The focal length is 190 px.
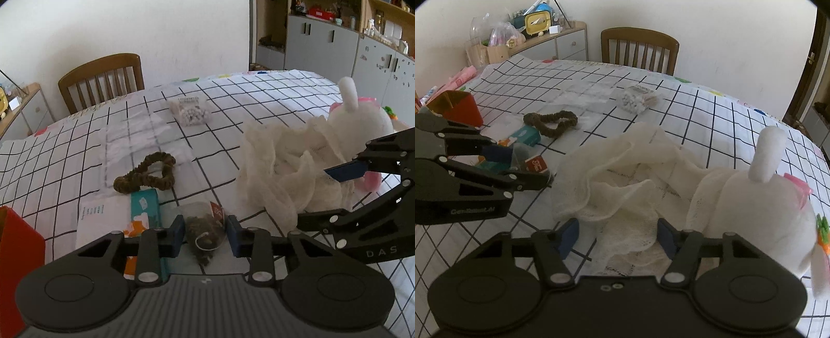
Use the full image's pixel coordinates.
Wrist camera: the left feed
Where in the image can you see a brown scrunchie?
[148, 173]

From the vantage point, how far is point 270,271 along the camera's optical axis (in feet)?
0.199

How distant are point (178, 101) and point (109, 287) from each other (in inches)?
11.13

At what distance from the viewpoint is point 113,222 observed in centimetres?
15.1

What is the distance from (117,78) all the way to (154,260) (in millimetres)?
973

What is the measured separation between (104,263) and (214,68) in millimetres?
1232

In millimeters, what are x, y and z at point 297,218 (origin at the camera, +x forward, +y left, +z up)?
(149, -77, -38)

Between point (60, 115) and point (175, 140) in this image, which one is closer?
point (175, 140)

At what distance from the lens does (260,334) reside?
35 mm

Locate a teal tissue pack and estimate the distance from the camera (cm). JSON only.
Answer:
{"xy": [145, 208], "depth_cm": 16.1}

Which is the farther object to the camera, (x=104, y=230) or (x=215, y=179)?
(x=215, y=179)

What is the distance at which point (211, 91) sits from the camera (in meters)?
0.355

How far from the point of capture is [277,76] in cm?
42.4

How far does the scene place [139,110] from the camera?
323 mm

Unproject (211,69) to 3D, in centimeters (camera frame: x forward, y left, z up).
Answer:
(108.2, -3.8, 63.7)

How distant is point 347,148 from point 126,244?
0.772 feet

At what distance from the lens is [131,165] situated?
229 millimetres

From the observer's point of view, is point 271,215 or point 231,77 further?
point 231,77

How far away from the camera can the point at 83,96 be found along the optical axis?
0.807 meters
